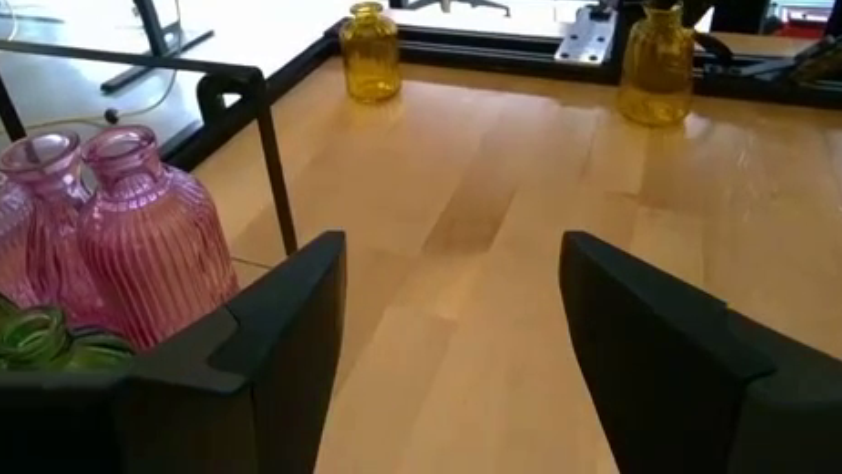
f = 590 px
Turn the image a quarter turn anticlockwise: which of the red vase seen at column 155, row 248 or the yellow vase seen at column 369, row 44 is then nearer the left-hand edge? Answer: The yellow vase.
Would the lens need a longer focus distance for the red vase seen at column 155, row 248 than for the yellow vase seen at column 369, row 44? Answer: No.
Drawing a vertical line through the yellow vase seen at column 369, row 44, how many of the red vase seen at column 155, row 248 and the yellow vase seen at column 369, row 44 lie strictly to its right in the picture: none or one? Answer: None.
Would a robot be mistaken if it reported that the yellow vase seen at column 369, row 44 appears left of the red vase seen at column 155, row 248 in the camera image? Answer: Yes.
